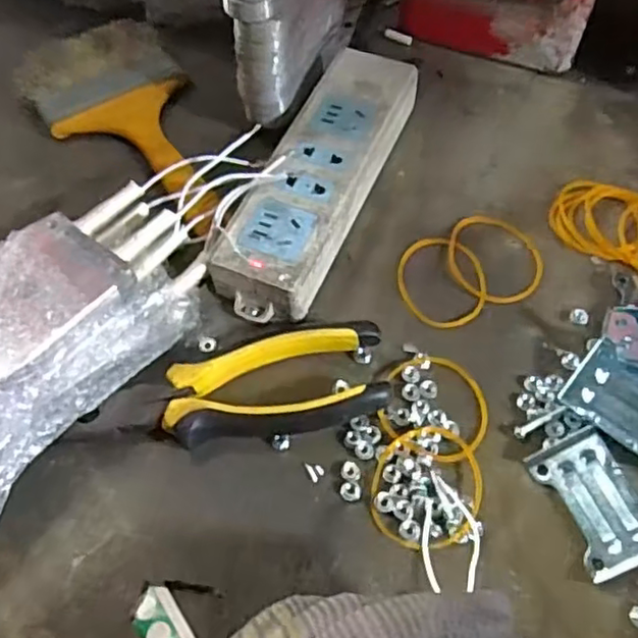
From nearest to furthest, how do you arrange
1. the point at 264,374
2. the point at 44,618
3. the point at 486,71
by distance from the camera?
1. the point at 44,618
2. the point at 264,374
3. the point at 486,71

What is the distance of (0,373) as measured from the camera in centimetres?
26.4

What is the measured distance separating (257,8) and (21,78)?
0.176 m

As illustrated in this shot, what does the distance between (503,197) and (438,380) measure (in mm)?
128

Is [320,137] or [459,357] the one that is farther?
[320,137]

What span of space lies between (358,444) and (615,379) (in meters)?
0.127

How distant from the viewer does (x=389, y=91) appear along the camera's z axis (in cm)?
39.0

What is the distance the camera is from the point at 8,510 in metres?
0.294

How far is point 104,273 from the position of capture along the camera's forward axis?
297mm

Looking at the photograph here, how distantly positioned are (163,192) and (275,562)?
19.5cm

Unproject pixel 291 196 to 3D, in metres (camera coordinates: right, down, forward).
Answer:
(-0.015, -0.066, 0.352)

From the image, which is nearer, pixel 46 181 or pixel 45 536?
pixel 45 536

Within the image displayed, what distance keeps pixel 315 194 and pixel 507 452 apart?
16.5cm

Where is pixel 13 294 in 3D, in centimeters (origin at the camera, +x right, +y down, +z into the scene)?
(-12.9, -1.1, 27.7)

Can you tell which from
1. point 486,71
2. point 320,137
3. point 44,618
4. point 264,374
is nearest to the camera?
point 44,618

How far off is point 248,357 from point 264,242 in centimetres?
6.2

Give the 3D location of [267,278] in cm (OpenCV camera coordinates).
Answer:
(-2.6, -2.0, 32.7)

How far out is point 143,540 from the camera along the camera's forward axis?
11.37 inches

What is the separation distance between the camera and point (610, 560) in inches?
11.10

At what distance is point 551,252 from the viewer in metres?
0.371

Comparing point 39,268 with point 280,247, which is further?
point 280,247

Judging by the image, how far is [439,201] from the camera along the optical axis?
0.387 metres

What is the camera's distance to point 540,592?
0.280m
